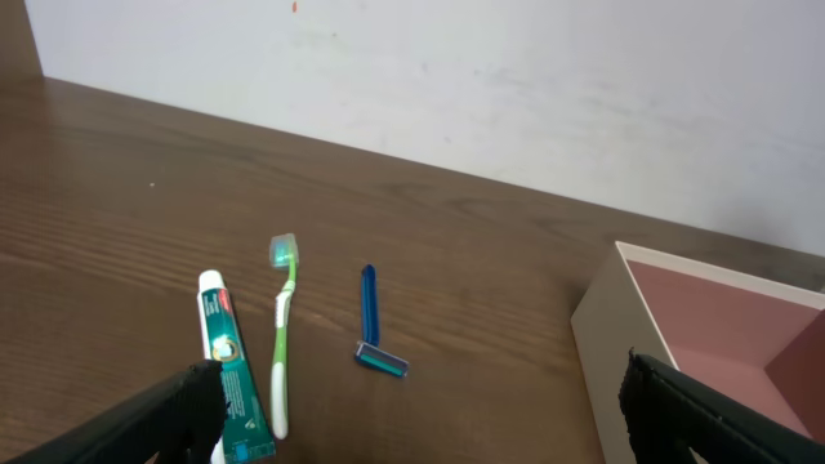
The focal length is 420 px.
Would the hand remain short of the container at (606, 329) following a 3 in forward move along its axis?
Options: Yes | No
Yes
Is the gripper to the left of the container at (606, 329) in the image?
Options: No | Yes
Yes
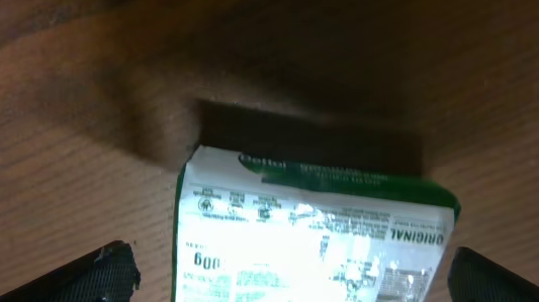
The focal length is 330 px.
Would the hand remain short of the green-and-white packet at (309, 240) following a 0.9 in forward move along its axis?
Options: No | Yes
No
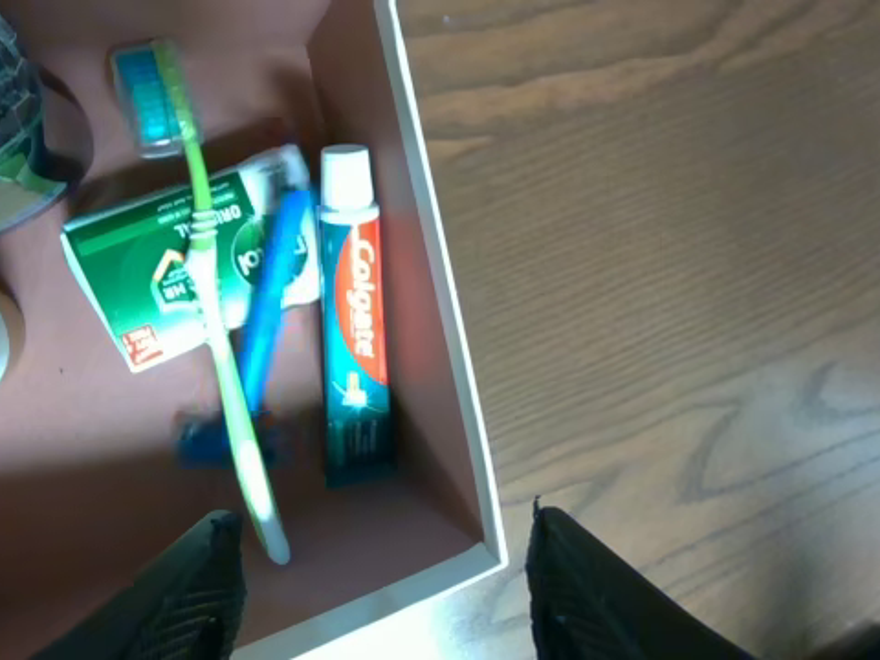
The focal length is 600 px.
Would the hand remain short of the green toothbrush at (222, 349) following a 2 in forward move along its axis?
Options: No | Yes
Yes
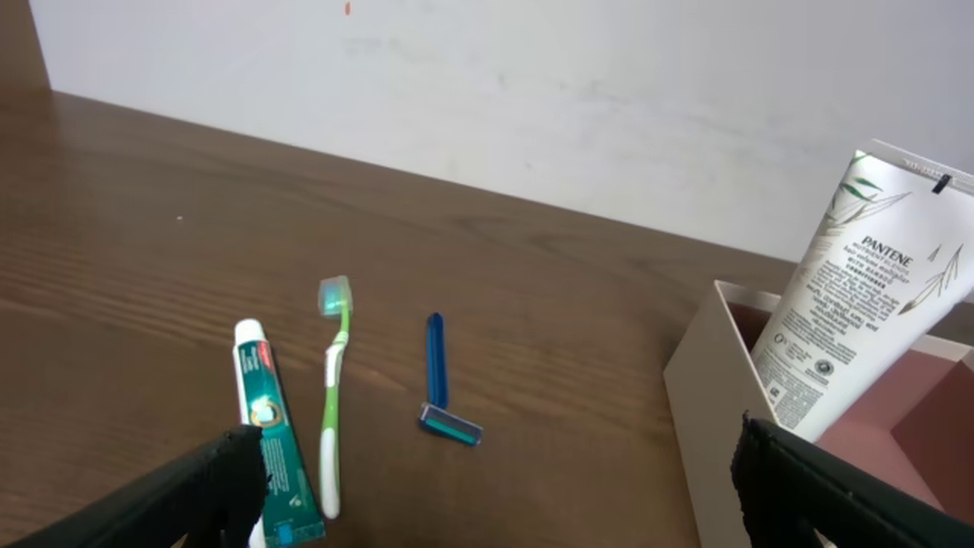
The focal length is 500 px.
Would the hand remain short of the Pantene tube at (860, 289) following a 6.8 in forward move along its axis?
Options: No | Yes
No
